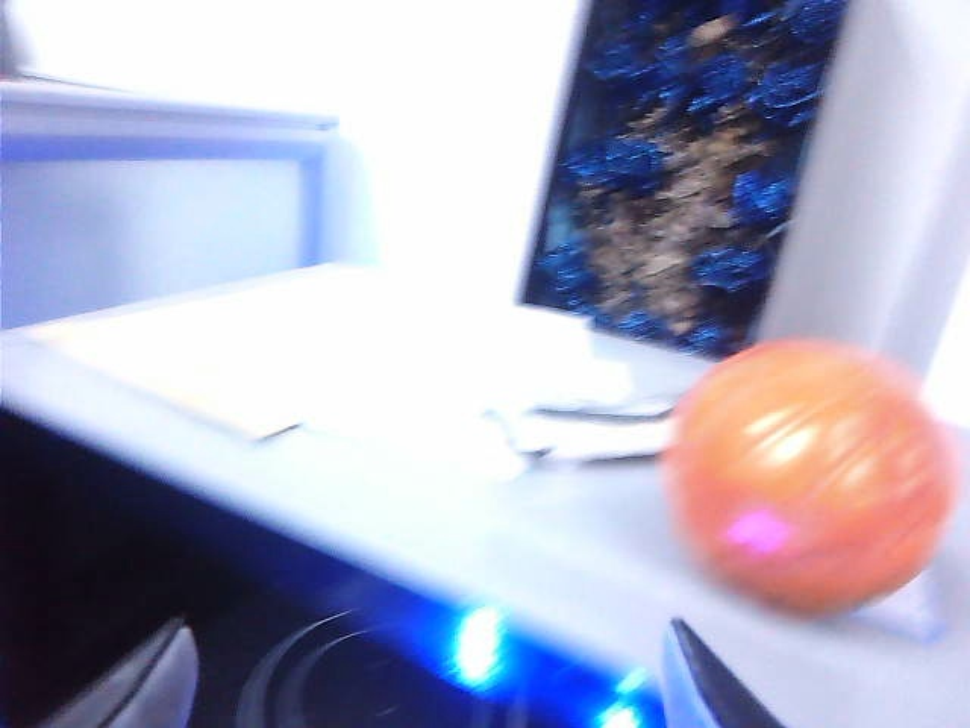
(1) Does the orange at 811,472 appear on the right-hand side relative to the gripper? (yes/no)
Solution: yes
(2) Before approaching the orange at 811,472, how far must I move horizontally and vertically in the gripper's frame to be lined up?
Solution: 8.7 cm to the right; 3.3 cm down
